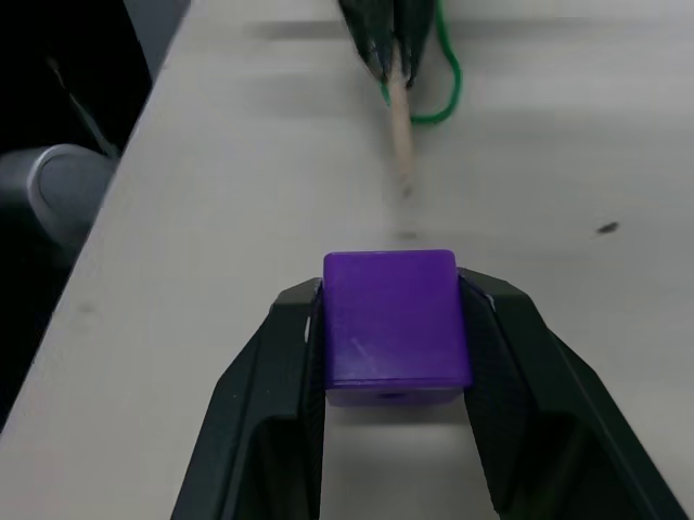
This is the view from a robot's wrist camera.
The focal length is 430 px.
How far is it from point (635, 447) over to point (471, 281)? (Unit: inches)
1.5
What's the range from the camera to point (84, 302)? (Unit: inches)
4.8
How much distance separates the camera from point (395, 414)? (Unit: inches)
3.7
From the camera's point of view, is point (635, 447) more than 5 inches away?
no
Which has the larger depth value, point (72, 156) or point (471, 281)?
point (72, 156)
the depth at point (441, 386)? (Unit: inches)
3.1
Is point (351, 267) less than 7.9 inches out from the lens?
yes
